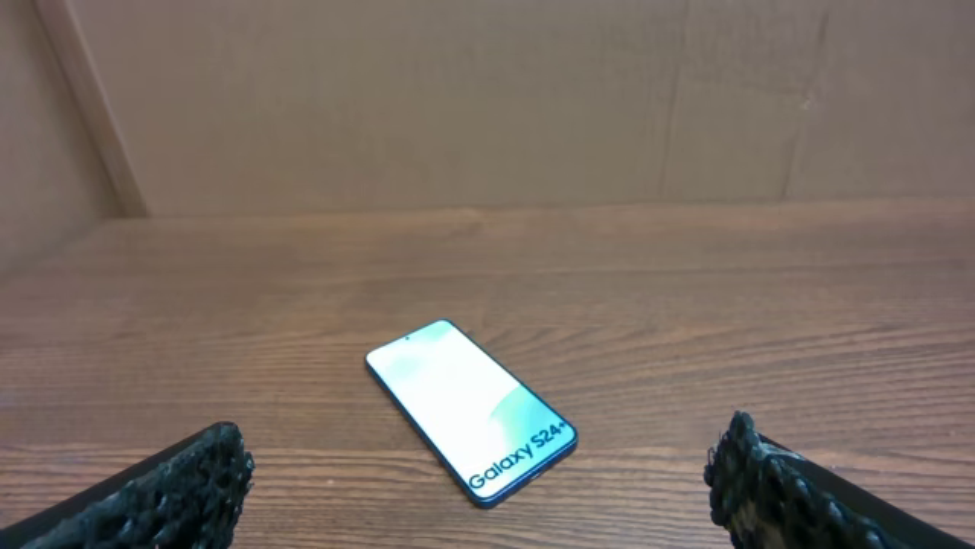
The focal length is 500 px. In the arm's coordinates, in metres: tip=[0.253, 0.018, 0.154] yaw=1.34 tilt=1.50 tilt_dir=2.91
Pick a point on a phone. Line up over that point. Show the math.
Phone: at (495, 433)
Where the gripper would land: below the picture
Error right in the picture ~ -0.001 m
Error up in the picture ~ 0.146 m
Picture right, in the arm's axes = (cos(yaw), sin(yaw)) = (cos(1.34), sin(1.34)) = (0.229, 0.973)
Picture up, in the arm's axes = (-sin(yaw), cos(yaw)) = (-0.973, 0.229)
Move = error right * picture right + error up * picture up = -0.001 * (0.229, 0.973) + 0.146 * (-0.973, 0.229) = (-0.142, 0.032) m
Target = tip + move = (0.253, 0.018) + (-0.142, 0.032) = (0.111, 0.050) m
Length of the move = sqrt((-0.142)**2 + 0.032**2) = 0.146 m
Lined up already (within 0.02 m)? 0.146 >= 0.02, so no
